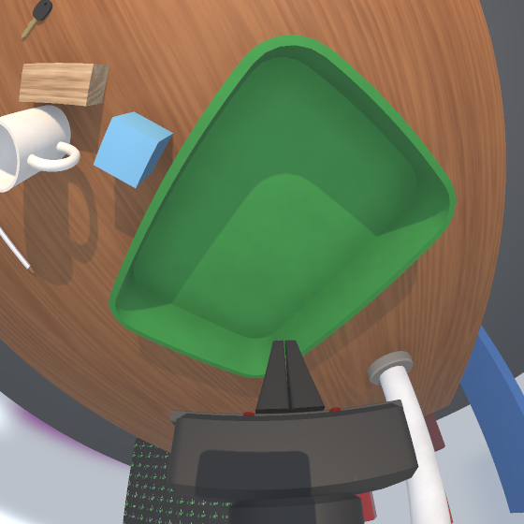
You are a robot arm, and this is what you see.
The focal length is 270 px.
distance left right from fingers to the block @ <64, 83> in cm? Return JSON. Positive means right.
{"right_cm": -18.0}
What lateral offset do the fingertips have to make up to be aligned with the mug in cm? Return JSON. Use signs: + is right.
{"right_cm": -20.0}
right shift needed to reach the pencil? Return JSON.
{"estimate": false}
